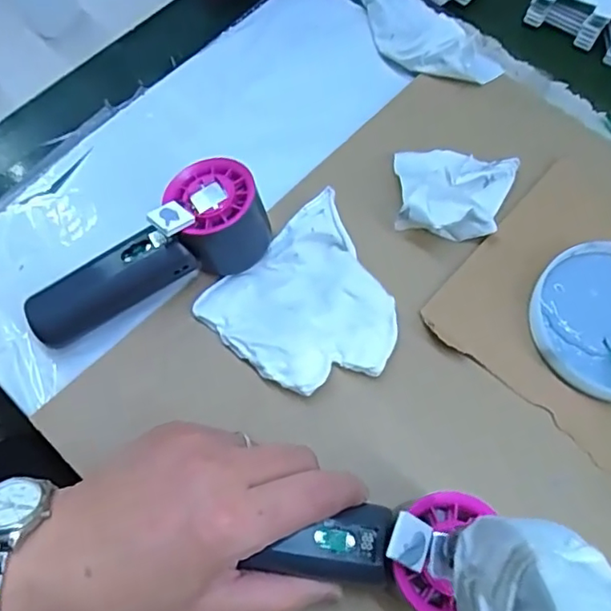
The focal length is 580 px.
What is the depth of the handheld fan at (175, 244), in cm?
35.7
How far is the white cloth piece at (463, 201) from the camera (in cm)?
38.8
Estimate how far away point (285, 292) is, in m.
0.349
